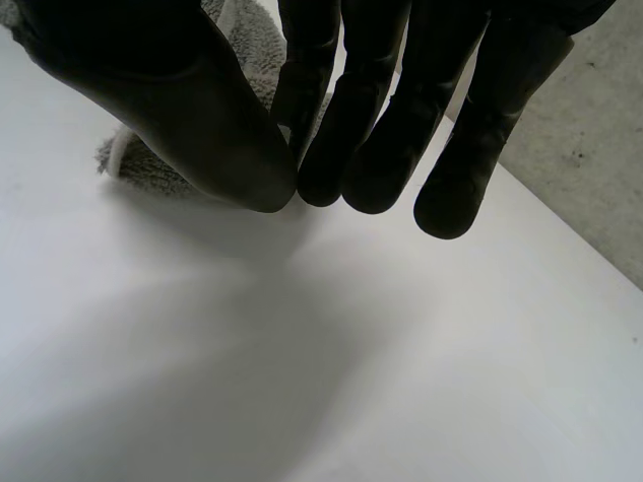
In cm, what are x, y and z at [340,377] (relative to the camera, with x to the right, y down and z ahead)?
(0.9, 6.1, 17.8)

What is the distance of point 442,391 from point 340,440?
0.070 meters

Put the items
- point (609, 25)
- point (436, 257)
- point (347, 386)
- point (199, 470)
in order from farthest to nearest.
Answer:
1. point (609, 25)
2. point (436, 257)
3. point (347, 386)
4. point (199, 470)

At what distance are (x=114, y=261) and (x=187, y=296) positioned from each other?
33 millimetres

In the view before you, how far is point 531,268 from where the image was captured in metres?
0.371

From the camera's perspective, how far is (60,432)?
12.0cm

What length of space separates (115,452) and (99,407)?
15 millimetres

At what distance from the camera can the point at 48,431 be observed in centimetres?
11.9

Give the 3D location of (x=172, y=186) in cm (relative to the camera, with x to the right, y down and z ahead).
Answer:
(-7.5, -2.8, 20.0)

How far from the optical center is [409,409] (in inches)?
7.29

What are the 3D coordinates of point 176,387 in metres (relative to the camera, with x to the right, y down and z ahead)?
(-0.052, 0.052, 0.141)

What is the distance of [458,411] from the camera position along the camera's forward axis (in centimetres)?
19.9

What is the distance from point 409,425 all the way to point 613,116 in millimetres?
537

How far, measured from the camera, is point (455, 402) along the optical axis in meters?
0.202

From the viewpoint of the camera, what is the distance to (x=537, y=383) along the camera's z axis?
0.808 ft

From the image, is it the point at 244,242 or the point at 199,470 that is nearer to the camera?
the point at 199,470

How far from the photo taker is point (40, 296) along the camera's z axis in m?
0.142

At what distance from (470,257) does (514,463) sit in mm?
157

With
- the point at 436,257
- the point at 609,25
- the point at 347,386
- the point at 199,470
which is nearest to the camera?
the point at 199,470

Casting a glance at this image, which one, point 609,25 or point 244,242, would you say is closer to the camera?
point 244,242

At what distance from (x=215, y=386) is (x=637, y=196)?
588mm

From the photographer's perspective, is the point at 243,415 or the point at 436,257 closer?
the point at 243,415

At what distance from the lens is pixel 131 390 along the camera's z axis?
0.443 feet
